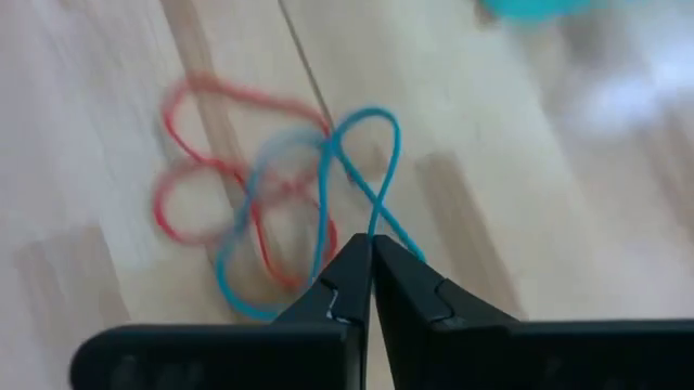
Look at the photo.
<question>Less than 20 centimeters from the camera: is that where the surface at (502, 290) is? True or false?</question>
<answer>True</answer>
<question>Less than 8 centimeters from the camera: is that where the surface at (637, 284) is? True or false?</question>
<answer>False</answer>
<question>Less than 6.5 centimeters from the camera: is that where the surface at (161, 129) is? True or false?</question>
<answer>False</answer>
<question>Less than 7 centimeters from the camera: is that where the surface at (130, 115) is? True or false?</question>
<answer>False</answer>
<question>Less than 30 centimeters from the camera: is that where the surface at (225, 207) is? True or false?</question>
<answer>True</answer>
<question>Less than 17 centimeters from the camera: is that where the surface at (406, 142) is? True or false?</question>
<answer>True</answer>
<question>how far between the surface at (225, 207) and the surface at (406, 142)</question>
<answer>7.2 centimeters</answer>
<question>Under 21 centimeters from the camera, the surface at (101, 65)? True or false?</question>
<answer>True</answer>
